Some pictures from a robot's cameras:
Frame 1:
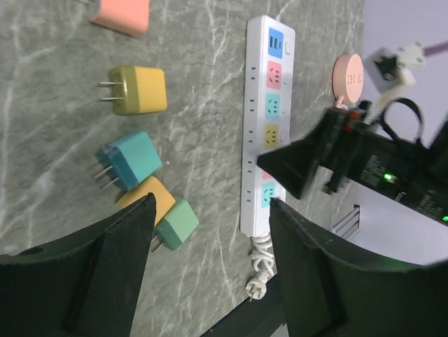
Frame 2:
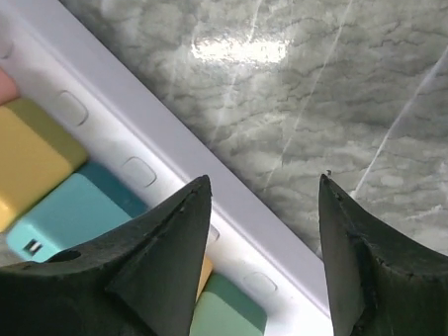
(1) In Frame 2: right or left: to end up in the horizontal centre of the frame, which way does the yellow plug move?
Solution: right
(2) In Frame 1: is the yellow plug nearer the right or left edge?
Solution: left
